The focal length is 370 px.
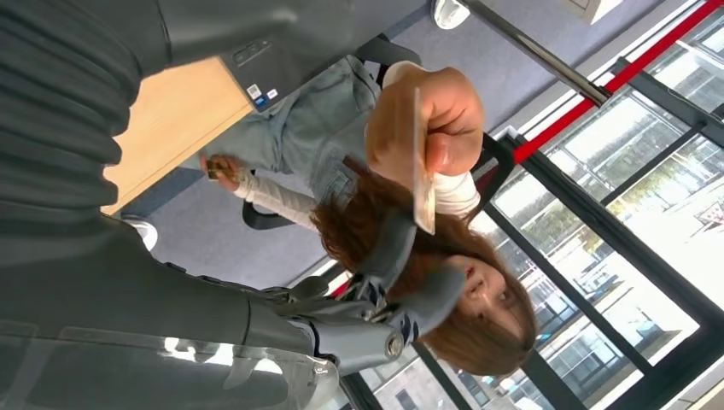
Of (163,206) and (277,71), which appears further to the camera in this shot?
(163,206)

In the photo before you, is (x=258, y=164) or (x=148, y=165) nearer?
(x=148, y=165)

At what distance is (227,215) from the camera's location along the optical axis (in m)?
2.063

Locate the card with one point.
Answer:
[422,166]

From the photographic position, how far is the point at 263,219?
1017mm

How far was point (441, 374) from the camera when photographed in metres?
2.436

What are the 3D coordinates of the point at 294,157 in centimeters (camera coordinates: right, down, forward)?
(-16.8, -13.2, 93.3)

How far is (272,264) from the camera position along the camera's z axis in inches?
110.15

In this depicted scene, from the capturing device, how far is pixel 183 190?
5.731 feet

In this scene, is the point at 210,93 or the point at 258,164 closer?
the point at 210,93

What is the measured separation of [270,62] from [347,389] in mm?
2376

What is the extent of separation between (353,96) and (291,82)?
0.248 m

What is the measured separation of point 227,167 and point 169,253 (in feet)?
4.426

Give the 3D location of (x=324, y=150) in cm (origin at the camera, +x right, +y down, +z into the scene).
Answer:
(-9.0, -14.2, 88.9)

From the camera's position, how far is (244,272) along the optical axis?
8.556 feet

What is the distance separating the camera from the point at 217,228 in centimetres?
208.3

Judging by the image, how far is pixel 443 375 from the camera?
2429 mm

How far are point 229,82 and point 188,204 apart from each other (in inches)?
56.06
